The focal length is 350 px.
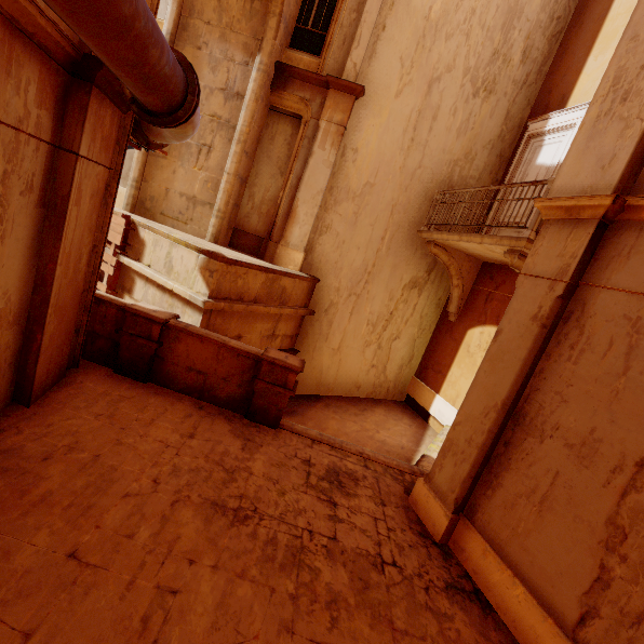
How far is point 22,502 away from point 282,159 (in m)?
8.94

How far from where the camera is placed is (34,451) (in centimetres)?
366

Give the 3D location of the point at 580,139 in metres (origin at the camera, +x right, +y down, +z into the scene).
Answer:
(3.11, -2.19, 4.29)

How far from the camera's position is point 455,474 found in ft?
15.4

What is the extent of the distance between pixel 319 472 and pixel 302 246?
19.4ft

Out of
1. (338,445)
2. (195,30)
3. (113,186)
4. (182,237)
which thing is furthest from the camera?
(195,30)

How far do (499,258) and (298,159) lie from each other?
5.63 meters

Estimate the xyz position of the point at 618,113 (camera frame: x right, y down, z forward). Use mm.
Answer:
(3285, -2305, 3963)

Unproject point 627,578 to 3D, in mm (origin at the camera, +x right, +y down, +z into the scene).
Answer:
(2626, 2212, 3028)

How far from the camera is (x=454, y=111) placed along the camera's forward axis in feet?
30.7

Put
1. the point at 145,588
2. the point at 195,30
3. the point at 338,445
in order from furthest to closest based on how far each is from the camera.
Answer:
the point at 195,30 > the point at 338,445 > the point at 145,588

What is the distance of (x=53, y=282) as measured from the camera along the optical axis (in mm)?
3971

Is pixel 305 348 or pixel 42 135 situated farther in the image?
pixel 305 348

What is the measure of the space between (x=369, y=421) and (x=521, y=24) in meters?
11.1

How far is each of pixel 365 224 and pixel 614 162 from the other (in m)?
6.15

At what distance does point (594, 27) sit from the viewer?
8.68m

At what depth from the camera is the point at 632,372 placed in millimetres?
3394

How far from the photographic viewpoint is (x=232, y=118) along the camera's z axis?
8.61m

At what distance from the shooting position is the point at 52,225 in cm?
385

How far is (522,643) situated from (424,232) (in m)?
8.13

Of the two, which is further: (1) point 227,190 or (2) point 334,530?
(1) point 227,190

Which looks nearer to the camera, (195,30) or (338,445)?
(338,445)

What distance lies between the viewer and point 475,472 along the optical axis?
4480 mm
